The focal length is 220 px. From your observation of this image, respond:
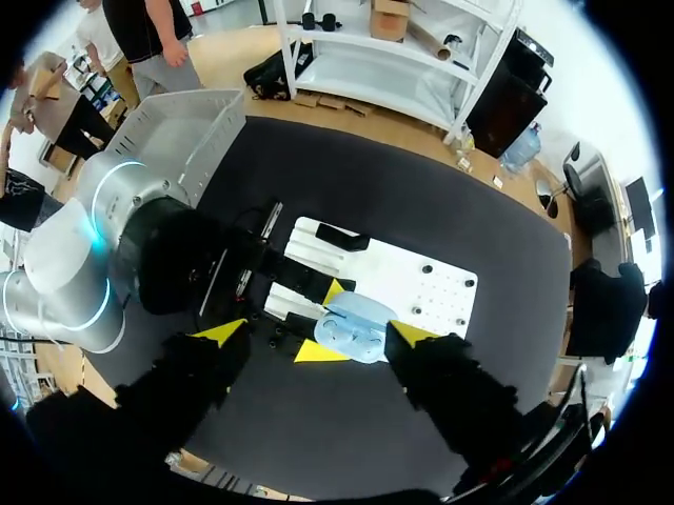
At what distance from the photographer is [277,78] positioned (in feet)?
3.96

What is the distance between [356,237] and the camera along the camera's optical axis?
11.03 inches

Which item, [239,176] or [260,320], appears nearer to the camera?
[260,320]

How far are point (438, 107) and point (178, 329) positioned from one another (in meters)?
1.70

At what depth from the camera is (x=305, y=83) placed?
1200 mm

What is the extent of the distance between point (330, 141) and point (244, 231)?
27.3 cm

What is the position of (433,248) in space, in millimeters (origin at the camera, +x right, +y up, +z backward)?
(164, -5, -308)

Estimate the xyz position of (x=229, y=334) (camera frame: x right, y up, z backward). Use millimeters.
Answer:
(-42, -39, -87)

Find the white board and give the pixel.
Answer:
(442,287)

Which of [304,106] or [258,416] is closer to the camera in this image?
[258,416]

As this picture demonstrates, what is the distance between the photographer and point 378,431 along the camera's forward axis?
0.24m

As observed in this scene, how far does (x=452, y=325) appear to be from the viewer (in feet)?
0.90

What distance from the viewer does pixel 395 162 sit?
1.134ft

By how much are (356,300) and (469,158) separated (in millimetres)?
1572

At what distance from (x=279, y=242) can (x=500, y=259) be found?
37.6cm

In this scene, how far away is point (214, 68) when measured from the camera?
156.6cm

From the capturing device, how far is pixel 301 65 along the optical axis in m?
1.24

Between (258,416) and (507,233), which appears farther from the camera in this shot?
(507,233)
